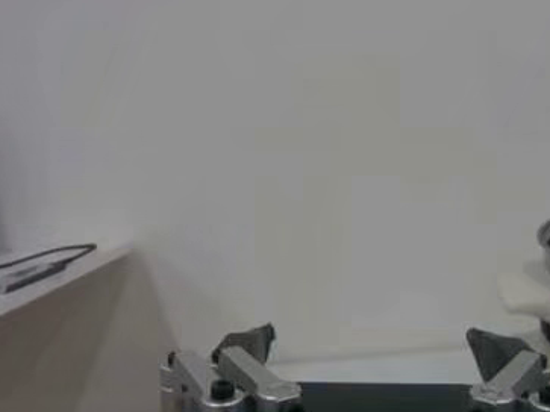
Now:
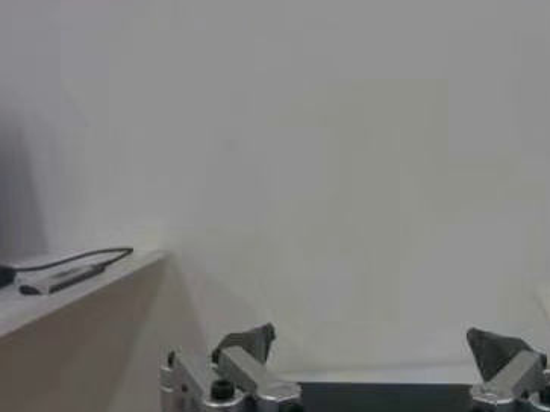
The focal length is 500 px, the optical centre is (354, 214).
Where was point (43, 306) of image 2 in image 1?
[0, 306]
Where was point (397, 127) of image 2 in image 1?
[362, 118]
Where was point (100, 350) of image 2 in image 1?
[66, 349]
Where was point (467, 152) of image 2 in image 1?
[432, 141]
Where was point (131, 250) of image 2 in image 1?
[93, 247]
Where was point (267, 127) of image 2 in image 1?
[231, 120]
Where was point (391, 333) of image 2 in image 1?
[361, 323]
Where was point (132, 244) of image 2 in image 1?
[96, 241]
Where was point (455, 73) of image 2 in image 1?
[418, 63]
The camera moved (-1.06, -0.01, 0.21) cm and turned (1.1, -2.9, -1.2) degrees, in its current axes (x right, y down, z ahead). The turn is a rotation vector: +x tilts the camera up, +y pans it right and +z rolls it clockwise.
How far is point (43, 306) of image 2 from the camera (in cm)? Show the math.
In image 1: (0, 306)
Lens distortion: small
With the camera's turn undone = (0, 306) rotated by (-1.1, 2.9, 1.2) degrees = (34, 306)
Shift in x = 34 - 43 = -9 px, too small to triangulate
Depth ~ 47.8 cm
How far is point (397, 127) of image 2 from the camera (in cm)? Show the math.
In image 1: (362, 118)
Lens distortion: small
With the camera's turn undone = (362, 118) rotated by (-1.1, 2.9, 1.2) degrees = (389, 128)
Shift in x = 389 - 397 = -8 px, too small to triangulate
Depth ~ 66.3 cm
